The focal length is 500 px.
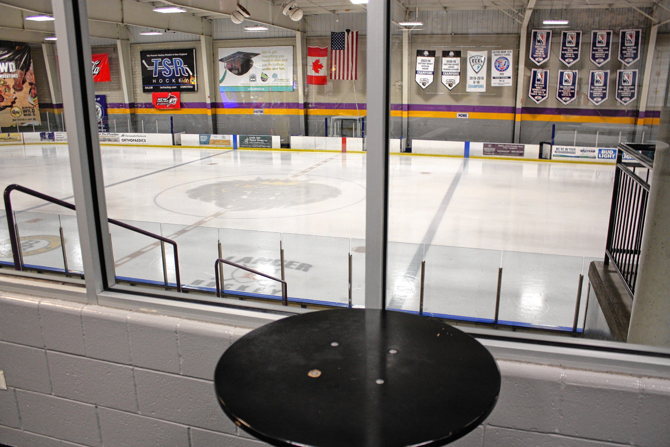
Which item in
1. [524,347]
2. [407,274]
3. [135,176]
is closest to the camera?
[524,347]

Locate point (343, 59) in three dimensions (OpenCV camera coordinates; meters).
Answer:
(0.28, -5.53, 17.05)

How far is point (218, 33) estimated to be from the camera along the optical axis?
22.4 metres

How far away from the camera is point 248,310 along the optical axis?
2.35 m

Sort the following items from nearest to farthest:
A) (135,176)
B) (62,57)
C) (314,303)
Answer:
(62,57), (314,303), (135,176)

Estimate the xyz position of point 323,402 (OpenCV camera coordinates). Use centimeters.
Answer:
(-3, 46, 129)

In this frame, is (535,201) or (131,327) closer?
(131,327)

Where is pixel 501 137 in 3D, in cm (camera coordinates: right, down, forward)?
(642, -332, 1947)

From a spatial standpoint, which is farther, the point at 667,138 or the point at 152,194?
the point at 152,194

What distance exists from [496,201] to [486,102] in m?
9.11

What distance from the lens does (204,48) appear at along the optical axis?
875 inches

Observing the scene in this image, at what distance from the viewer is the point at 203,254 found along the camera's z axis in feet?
20.4

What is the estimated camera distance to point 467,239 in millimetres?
8828

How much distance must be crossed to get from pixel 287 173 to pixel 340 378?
13.6 meters

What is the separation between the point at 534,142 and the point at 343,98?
7778 mm

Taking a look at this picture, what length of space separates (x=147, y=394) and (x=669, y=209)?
2595 mm

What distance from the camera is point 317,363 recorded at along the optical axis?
148 cm

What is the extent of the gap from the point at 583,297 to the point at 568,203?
23.2ft

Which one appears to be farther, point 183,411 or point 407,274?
point 407,274

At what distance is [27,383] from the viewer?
2779mm

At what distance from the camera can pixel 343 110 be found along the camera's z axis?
21219 mm

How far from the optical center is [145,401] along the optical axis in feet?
8.27

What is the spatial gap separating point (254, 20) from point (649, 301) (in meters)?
18.3
